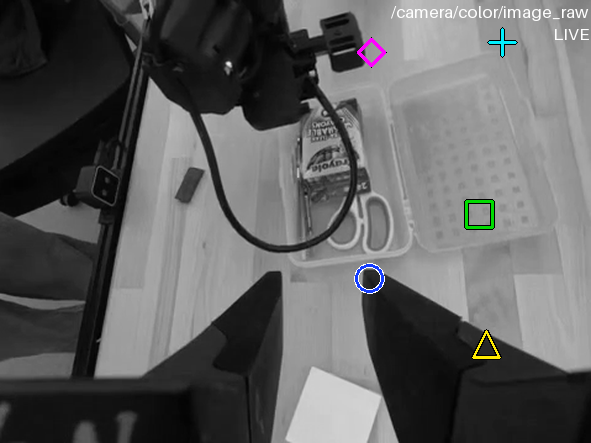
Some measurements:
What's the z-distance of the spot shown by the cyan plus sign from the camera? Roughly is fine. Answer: Measured from the camera, the spot shown by the cyan plus sign is 50 cm away.
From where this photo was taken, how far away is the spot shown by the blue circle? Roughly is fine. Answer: The camera sees the spot shown by the blue circle at a depth of 10 cm.
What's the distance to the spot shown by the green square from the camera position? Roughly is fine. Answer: The spot shown by the green square sits 43 cm from the camera.
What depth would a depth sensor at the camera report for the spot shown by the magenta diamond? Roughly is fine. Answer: Looking through the camera, the spot shown by the magenta diamond is about 54 cm away.
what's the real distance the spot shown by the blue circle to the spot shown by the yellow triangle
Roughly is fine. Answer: The distance separating the spot shown by the blue circle and the spot shown by the yellow triangle is roughly 4 cm.
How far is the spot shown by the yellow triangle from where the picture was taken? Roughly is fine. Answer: The distance between the lens and the spot shown by the yellow triangle is 7 cm.
